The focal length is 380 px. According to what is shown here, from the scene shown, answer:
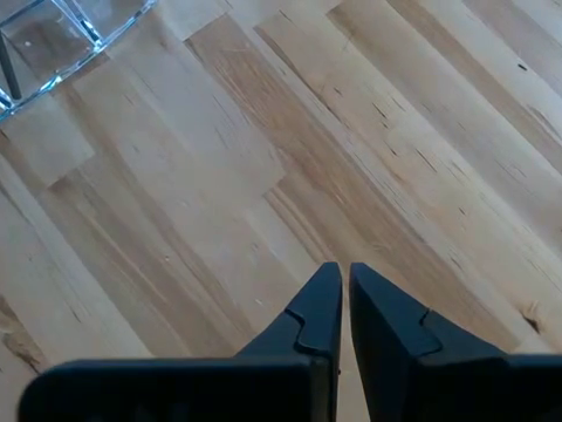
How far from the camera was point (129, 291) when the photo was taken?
0.226m

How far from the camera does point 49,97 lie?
255 millimetres

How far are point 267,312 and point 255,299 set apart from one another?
0.033ft

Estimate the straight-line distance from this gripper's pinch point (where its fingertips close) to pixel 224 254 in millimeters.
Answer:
133

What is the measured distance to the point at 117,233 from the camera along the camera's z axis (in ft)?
0.767

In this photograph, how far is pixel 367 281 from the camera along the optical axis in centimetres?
8.8

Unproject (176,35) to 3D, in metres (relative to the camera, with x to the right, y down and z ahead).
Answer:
(-0.070, -0.119, 0.263)

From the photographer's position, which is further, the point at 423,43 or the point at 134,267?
the point at 423,43

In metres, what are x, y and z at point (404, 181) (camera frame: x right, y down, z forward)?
(0.079, -0.019, 0.236)

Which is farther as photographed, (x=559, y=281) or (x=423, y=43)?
(x=423, y=43)

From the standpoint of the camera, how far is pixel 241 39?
0.262m

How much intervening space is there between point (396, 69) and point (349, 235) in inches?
4.73

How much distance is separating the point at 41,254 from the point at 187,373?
23.7cm

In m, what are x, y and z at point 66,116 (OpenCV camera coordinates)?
(-0.136, -0.060, 0.252)

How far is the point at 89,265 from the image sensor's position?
0.755ft

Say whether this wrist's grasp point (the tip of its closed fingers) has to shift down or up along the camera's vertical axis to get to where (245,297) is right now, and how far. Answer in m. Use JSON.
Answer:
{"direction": "down", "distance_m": 0.031}

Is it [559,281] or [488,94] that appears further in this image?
[488,94]

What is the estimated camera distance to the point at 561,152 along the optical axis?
23.8 centimetres

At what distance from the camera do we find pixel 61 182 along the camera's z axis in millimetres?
242

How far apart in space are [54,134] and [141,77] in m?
0.064

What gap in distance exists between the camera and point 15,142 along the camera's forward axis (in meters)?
0.248

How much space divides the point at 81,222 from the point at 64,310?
0.051 meters

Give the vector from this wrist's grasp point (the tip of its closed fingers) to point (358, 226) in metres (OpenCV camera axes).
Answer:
(0.028, -0.009, 0.123)

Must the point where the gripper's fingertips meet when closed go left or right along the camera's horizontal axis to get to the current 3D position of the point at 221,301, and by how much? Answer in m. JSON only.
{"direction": "left", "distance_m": 0.054}

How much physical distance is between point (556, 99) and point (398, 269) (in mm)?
167
